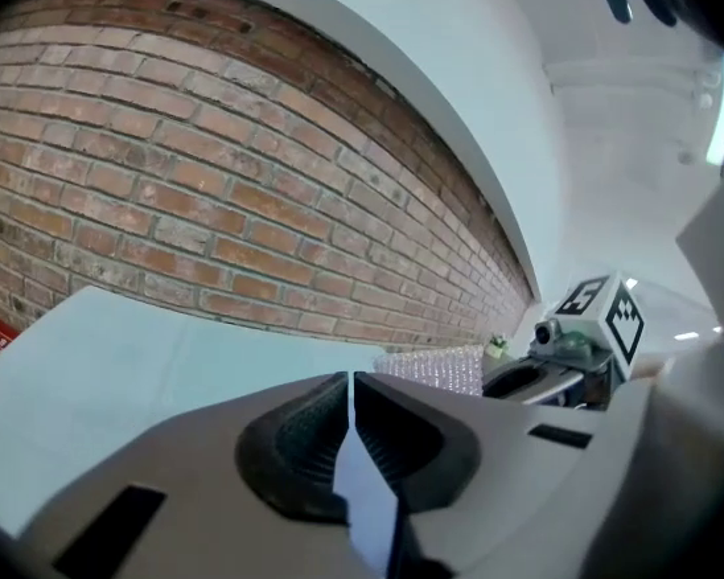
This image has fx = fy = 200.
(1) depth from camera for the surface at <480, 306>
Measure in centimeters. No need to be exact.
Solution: 109
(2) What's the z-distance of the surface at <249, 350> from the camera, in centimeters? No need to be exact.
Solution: 34
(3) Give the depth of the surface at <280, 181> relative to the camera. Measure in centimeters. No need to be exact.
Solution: 35
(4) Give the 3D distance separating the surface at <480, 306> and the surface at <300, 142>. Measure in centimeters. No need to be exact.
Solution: 118
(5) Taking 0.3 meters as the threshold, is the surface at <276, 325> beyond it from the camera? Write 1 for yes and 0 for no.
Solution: 1
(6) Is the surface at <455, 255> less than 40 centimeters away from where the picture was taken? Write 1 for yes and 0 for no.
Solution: 0
